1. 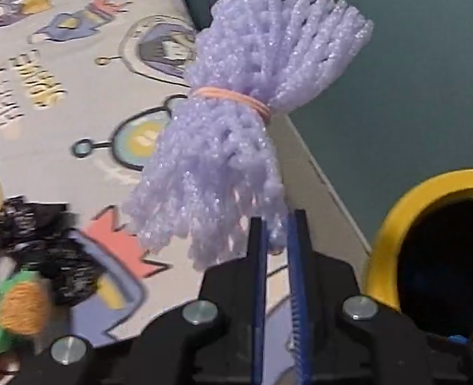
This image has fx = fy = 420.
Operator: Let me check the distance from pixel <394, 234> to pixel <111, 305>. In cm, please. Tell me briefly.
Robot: They're about 23.7 cm apart.
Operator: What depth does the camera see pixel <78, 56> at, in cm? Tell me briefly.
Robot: Depth: 62.1 cm.
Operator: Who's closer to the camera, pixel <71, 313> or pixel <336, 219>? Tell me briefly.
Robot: I'd say pixel <71, 313>.
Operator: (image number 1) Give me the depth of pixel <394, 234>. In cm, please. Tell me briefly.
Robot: Maybe 30.8 cm.
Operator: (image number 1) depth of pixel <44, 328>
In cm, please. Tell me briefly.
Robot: Roughly 28.9 cm.
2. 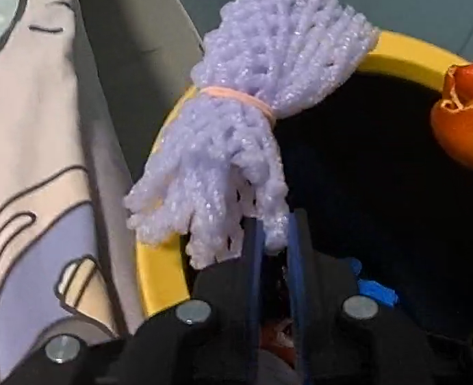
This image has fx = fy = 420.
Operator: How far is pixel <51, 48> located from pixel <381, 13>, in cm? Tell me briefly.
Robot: ~36.1 cm
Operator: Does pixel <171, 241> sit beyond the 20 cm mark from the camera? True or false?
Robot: false
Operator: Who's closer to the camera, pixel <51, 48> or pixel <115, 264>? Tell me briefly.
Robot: Pixel <115, 264>, by the look of it.
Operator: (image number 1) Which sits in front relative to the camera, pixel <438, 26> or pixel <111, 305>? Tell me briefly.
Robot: Pixel <111, 305> is nearer.
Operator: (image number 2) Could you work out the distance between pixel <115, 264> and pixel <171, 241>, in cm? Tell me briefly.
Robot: roughly 8.3 cm
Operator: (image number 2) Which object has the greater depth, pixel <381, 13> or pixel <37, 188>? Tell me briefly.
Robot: It's pixel <381, 13>.
